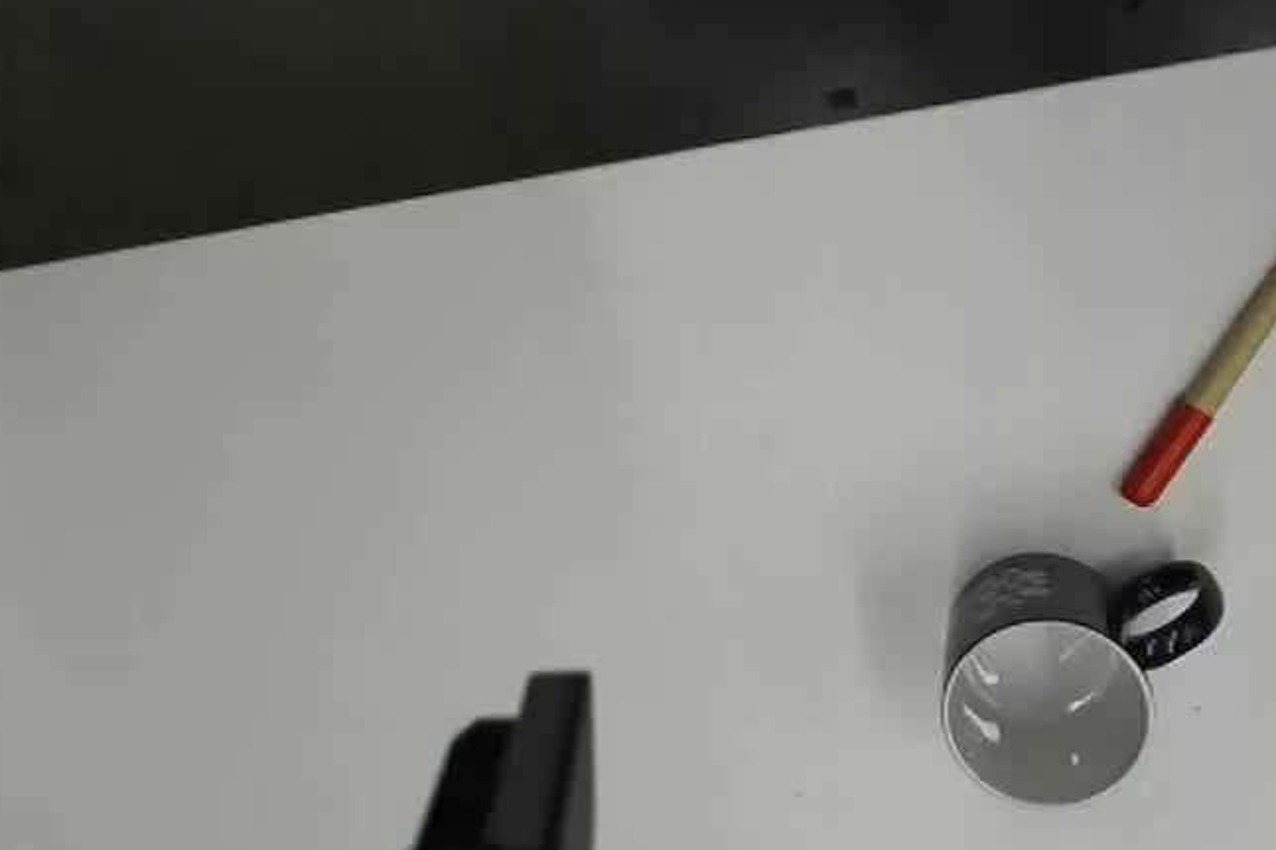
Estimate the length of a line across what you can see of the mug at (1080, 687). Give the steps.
Actual span ≈ 10.9 cm
Endpoints: (1074, 801), (1088, 567)
Span in the image = √((1088 - 1074)² + (801 - 567)²) = 234 px
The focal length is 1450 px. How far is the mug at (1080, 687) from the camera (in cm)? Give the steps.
Depth = focal length · actual span / span in the image = 1450 · 10.9 / 234 = 67.5 cm
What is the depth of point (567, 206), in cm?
68.5
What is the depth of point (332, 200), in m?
1.56
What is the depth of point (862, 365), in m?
0.68
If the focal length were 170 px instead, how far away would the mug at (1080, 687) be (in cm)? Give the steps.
Depth = focal length · actual span / span in the image = 170 · 10.9 / 234 = 7.9 cm
